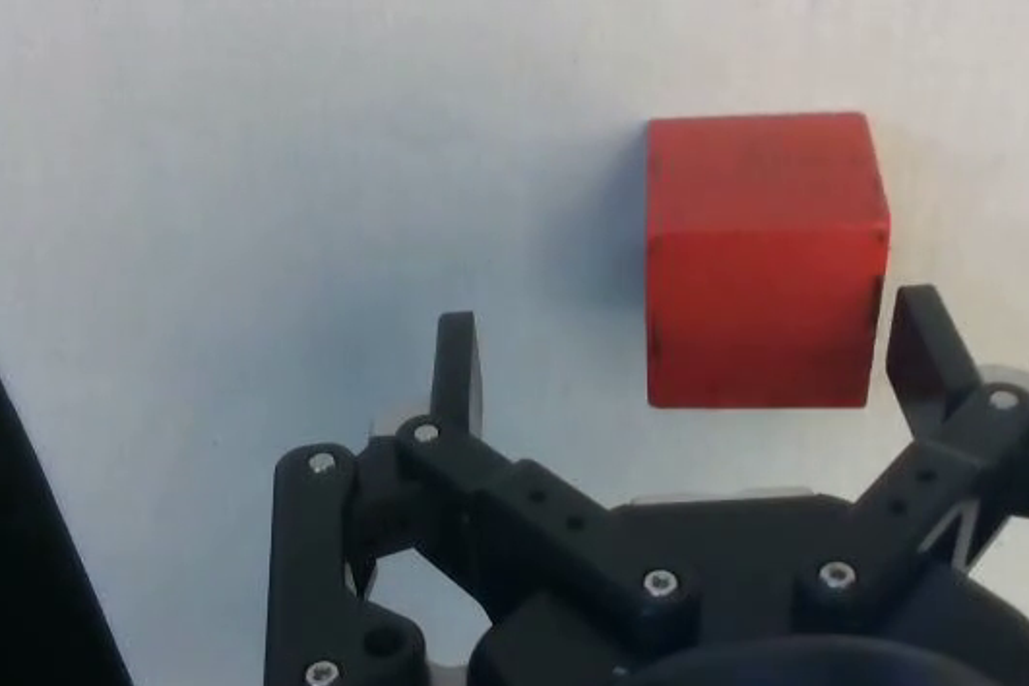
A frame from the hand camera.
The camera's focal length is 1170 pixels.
Grasp planning: width of the small red cube (inches)?

around 1.9 inches

What's the distance to the small red cube from the camera position (inches)?

around 9.7 inches

